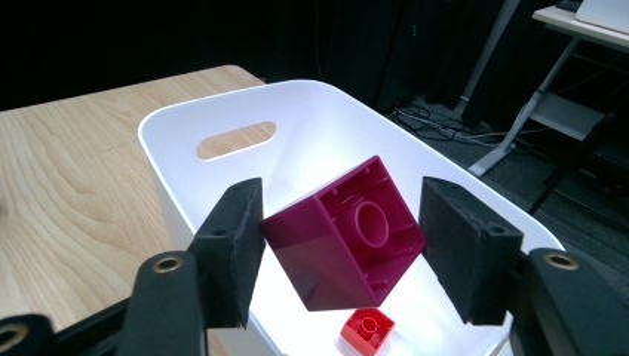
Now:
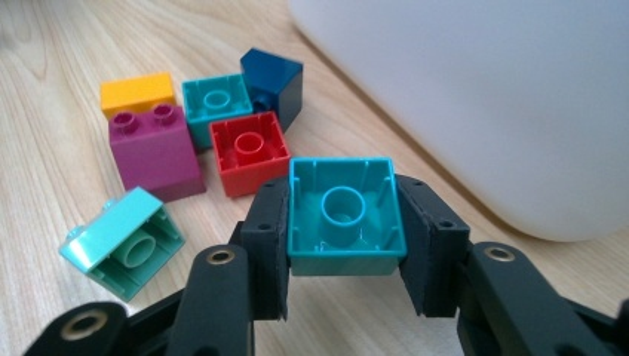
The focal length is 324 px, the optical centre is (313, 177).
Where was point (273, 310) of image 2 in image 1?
on the gripper
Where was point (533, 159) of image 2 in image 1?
out of view
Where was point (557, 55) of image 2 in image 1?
out of view
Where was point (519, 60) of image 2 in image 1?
out of view
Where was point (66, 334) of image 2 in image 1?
on the gripper
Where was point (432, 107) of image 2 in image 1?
out of view
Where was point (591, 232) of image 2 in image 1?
out of view
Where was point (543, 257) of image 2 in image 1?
out of view
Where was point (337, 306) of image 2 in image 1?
out of view
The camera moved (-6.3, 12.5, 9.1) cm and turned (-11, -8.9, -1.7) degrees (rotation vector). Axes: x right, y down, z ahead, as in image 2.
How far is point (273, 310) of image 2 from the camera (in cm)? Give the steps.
Match in image 1: it moves with the camera, so can't triangulate
Depth by eye ≈ 6.9 cm
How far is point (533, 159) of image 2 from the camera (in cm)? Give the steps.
Match in image 1: out of view, so can't triangulate
Depth by eye ≈ 11.7 cm
